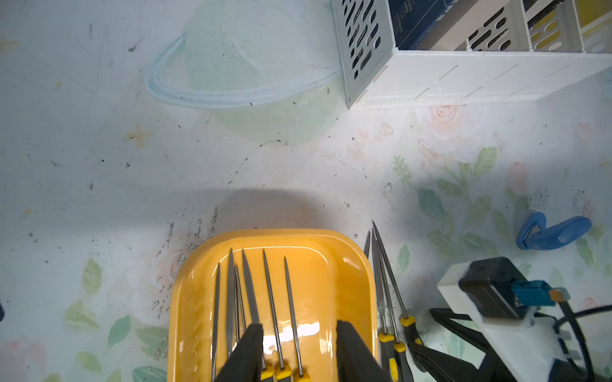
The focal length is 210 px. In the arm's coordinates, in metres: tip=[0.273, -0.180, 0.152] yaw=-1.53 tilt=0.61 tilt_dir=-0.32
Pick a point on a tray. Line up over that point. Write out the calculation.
Tray: pixel (332, 277)
Going straight down, the gripper lands at: (268, 267)
Error right in the picture ~ 0.073 m
Error up in the picture ~ -0.014 m
Picture right, in the arm's axes = (cos(yaw), sin(yaw)) = (cos(-1.53), sin(-1.53)) = (0.041, -0.999)
Picture up, in the arm's axes = (-sin(yaw), cos(yaw)) = (0.999, 0.041)
Move = error right * picture right + error up * picture up = 0.073 * (0.041, -0.999) + (-0.014) * (0.999, 0.041) = (-0.011, -0.074) m
Target = tip + move = (0.273, -0.180) + (-0.011, -0.074) = (0.262, -0.254) m
Distance to move = sqrt((-0.011)**2 + (-0.074)**2) = 0.075 m
Already lined up (within 0.02 m)? 0.075 >= 0.02, so no
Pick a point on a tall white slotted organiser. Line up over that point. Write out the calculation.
Tall white slotted organiser: pixel (513, 62)
Going straight down, the gripper lands at: (268, 267)
Error right in the picture ~ 0.247 m
Error up in the picture ~ 0.201 m
Picture right, in the arm's axes = (cos(yaw), sin(yaw)) = (cos(-1.53), sin(-1.53)) = (0.041, -0.999)
Picture up, in the arm's axes = (-sin(yaw), cos(yaw)) = (0.999, 0.041)
Move = error right * picture right + error up * picture up = 0.247 * (0.041, -0.999) + 0.201 * (0.999, 0.041) = (0.211, -0.239) m
Target = tip + move = (0.273, -0.180) + (0.211, -0.239) = (0.484, -0.419) m
Distance to move = sqrt(0.211**2 + (-0.239)**2) = 0.319 m
Already lined up (within 0.02 m)? 0.319 >= 0.02, so no
